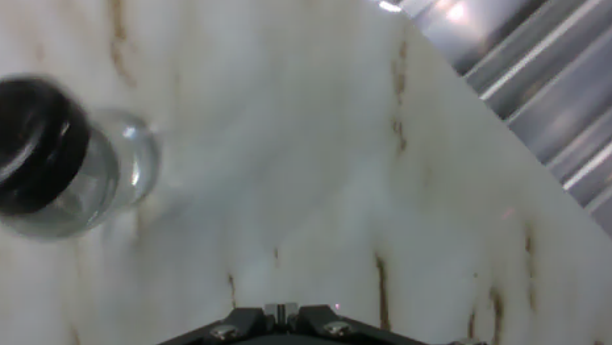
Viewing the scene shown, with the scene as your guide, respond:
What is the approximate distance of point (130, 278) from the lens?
381 millimetres

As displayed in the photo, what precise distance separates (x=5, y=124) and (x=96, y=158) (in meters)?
0.042

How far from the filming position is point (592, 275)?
393mm

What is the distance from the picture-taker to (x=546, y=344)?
0.396 metres

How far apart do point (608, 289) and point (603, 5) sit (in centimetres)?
18.1

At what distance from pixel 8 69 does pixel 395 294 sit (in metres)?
0.282

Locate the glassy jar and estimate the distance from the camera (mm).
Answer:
[111, 170], 291 mm

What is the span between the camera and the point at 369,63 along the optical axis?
1.222 ft

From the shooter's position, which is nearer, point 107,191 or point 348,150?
point 107,191

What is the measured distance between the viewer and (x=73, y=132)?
0.264 meters

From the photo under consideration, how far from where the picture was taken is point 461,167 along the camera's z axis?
1.253ft

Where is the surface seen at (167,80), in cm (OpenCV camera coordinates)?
(-8.7, -5.7, 36.9)

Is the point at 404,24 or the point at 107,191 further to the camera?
the point at 404,24

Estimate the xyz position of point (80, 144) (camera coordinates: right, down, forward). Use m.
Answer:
(-0.102, -0.013, 0.267)

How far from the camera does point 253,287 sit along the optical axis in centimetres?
38.5

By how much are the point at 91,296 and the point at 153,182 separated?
0.274 feet

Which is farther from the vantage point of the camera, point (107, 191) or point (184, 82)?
point (184, 82)

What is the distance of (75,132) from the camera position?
0.265 meters

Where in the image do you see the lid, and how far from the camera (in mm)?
[9, 140], 253 mm
